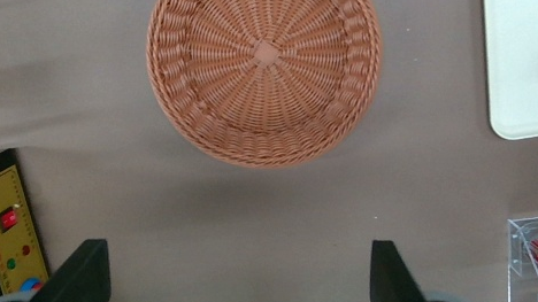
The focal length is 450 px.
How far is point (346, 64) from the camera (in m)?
0.597
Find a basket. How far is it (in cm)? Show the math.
Position in the image: (264, 52)
Edge pixels: (147, 50), (379, 50)
Size in the image = 379 - 147 = 232 px
Real size ≈ 28.9 cm
Depth = focal length * real size / size in the image = 450 * 28.9 / 232 = 56.1 cm
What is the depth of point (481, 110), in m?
0.627
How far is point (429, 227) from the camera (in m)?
0.660
